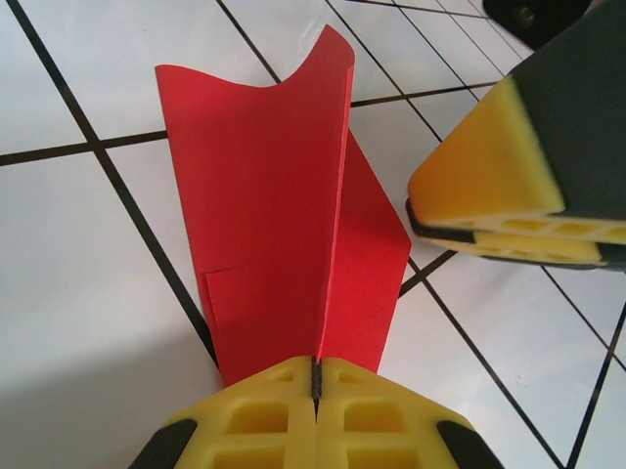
How much more distant from the viewpoint is the sheet at pixel column 274, row 196 than the point at column 22, row 284? Measure in centimetres. Answer: Roughly 5.2 centimeters
depth from camera for the point at column 162, row 338
Measure in centimetres. Answer: Roughly 11.1 centimeters
Next, the distance between the point at column 394, row 221 and the sheet at pixel column 274, row 196. Measure in centimetres. Answer: Roughly 6.4 centimeters
What's the camera depth reading for the point at column 383, row 305? Measure in centimetres. Answer: Roughly 15.6 centimeters
Which of the two, the point at column 202, row 183 or the point at column 394, row 221, is further from the camera? Answer: The point at column 394, row 221
